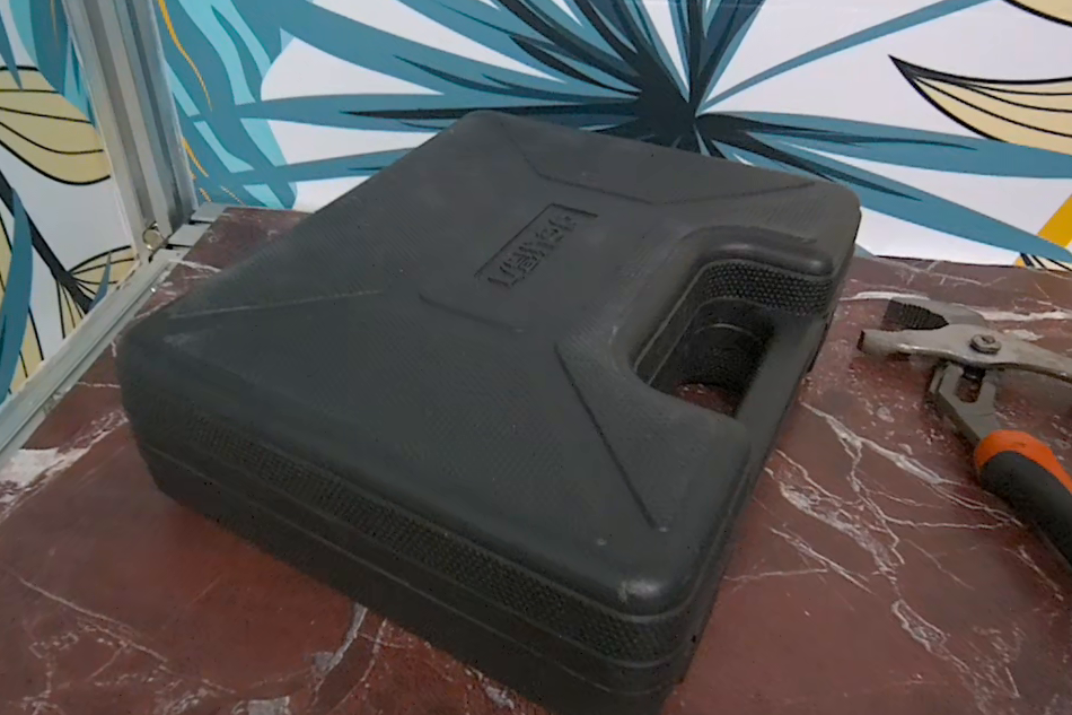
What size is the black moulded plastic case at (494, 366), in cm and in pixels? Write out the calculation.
Actual size ≈ 18.0 cm
Opposite edges: (239, 260), (759, 476)
Size in the image = √((759 - 239)² + (476 - 260)²) = 563 px
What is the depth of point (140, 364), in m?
0.231
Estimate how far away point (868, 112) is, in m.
0.392
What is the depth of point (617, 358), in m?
0.223
